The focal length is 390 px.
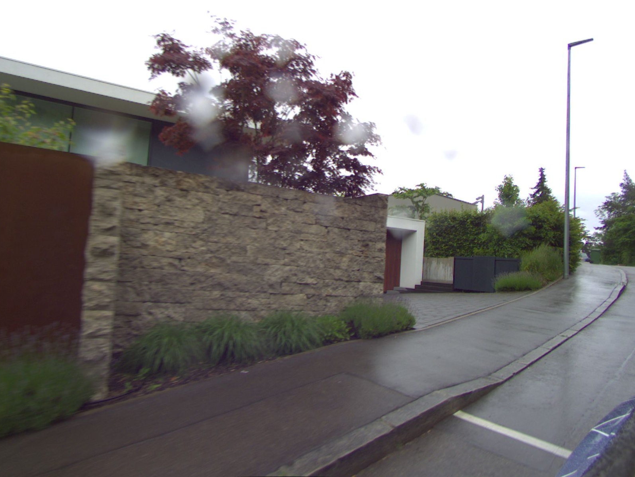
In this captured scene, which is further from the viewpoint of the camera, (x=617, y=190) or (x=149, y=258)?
(x=617, y=190)

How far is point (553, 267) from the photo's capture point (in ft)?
46.4

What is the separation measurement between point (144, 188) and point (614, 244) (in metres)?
73.8

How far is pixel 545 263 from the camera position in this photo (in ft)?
40.9

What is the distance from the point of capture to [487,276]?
46.0 feet

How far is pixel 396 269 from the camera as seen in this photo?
16867mm

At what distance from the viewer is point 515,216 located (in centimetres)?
1523

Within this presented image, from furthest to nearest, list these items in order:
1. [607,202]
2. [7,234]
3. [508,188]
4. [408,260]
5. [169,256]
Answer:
1. [607,202]
2. [408,260]
3. [508,188]
4. [169,256]
5. [7,234]

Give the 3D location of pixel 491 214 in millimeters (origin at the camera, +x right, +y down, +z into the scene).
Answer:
(7091, -950, 16752)

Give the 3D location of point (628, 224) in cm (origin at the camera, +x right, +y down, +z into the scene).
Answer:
(4222, -181, 5721)

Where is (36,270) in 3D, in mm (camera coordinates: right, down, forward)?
(-2247, 249, 2995)

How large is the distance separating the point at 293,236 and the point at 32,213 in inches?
128

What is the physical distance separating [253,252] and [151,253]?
4.29 ft

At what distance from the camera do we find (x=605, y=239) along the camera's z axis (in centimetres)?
7293

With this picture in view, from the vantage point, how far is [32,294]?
299cm

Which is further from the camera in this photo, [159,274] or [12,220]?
[159,274]

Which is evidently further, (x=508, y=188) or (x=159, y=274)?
(x=508, y=188)

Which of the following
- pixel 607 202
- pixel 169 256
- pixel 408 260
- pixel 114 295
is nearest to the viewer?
pixel 114 295

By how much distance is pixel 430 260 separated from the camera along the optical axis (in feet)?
59.7

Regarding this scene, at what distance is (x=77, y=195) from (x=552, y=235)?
15978 mm

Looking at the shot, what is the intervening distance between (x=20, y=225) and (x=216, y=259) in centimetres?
235

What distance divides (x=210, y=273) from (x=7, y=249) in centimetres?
233

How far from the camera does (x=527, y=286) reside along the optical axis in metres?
11.7
